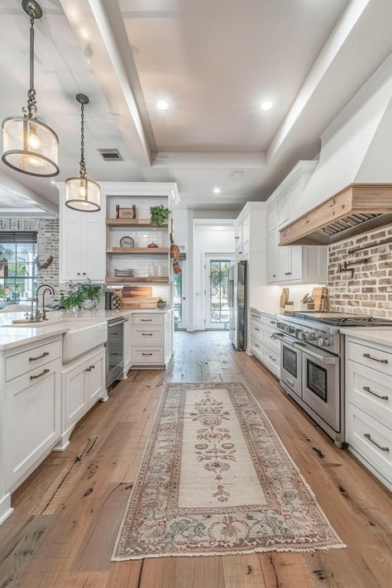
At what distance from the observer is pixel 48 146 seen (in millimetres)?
1911

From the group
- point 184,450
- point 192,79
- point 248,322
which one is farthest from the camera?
point 248,322

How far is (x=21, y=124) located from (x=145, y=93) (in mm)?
1587

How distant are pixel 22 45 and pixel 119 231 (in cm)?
265

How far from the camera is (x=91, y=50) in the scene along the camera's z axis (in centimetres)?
205

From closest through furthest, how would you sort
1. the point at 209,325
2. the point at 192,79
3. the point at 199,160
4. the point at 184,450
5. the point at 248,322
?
the point at 184,450 → the point at 192,79 → the point at 199,160 → the point at 248,322 → the point at 209,325

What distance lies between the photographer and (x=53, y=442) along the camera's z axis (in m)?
1.86

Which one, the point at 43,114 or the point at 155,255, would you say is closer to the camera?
the point at 43,114

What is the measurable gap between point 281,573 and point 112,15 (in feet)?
11.3

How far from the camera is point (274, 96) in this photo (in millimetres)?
2918

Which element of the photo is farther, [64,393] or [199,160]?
[199,160]

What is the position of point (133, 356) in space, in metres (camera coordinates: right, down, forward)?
(-0.90, 0.90, 4.00)

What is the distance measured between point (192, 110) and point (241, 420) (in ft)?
10.9

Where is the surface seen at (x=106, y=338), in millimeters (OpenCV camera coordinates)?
(-949, 473, 2930)

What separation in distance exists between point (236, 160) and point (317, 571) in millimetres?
4370

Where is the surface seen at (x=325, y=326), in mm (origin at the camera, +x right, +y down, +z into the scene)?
(1014, 253, 2170)

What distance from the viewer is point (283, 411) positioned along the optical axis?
2.64 meters

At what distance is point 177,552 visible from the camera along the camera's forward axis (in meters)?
1.21

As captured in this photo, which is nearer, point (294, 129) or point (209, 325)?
point (294, 129)

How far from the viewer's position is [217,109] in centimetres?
315

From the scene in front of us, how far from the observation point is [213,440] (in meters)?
2.12

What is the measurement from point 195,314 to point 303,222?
5.40 metres

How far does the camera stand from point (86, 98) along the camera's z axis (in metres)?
2.80
